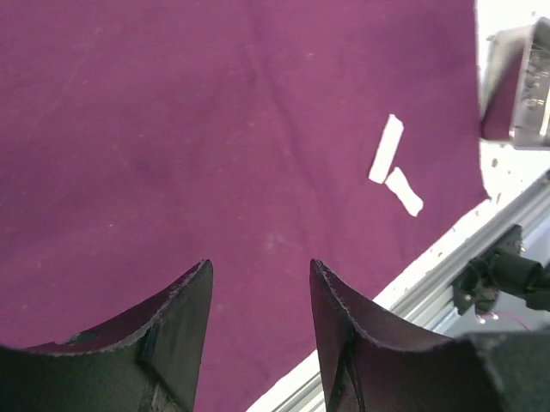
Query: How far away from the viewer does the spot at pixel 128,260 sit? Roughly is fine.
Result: 23 centimetres
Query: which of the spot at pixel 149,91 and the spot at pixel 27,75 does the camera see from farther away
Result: the spot at pixel 149,91
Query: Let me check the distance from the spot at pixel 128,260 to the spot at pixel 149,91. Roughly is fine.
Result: 11 centimetres
